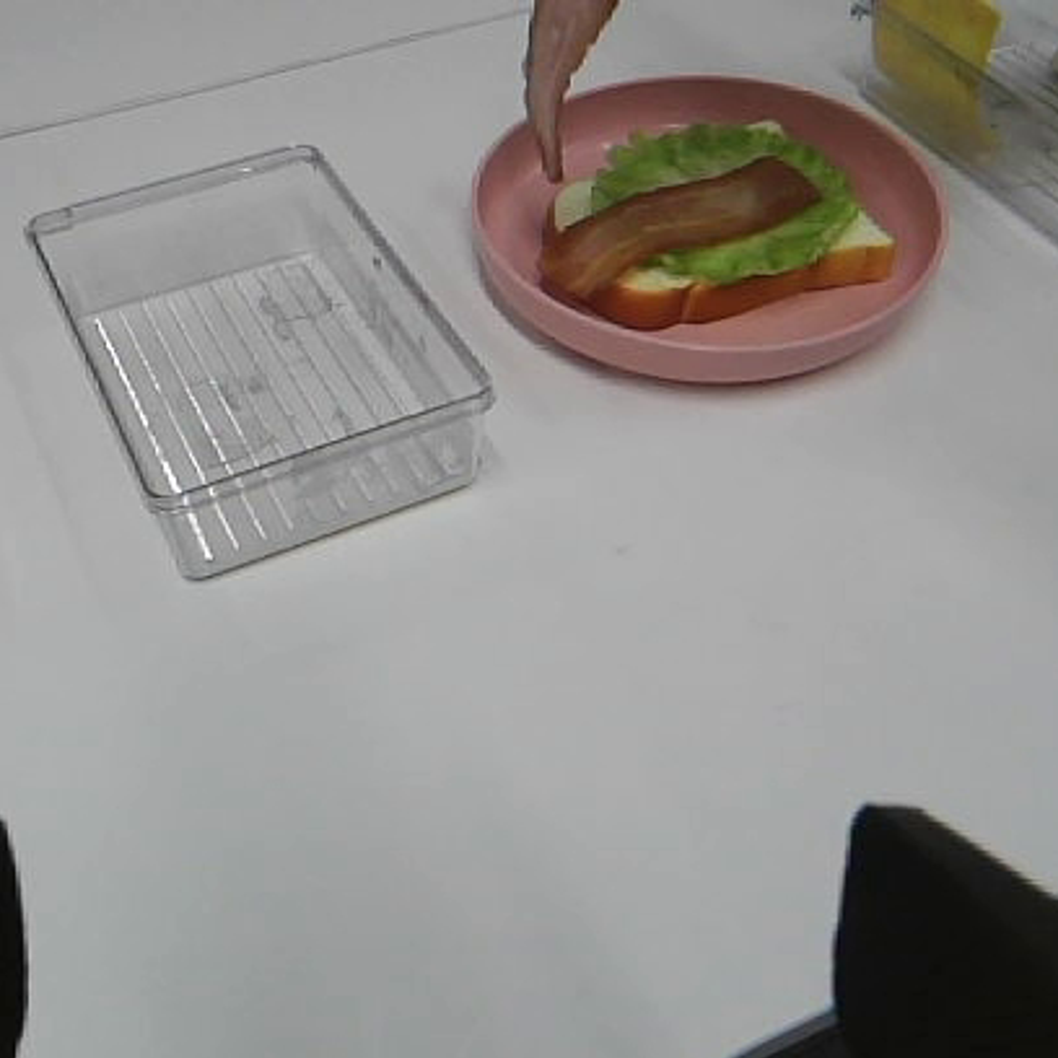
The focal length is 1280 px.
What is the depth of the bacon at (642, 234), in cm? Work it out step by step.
Real span ≈ 12.3 cm
Edges: (542, 273), (800, 173)
Apparent span = √((800 - 542)² + (273 - 173)²) = 277 px
Depth = focal length · real span / apparent span = 1280 · 12.3 / 277 = 56.8 cm
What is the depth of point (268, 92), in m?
0.707
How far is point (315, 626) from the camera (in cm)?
46.0
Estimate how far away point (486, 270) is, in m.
0.598
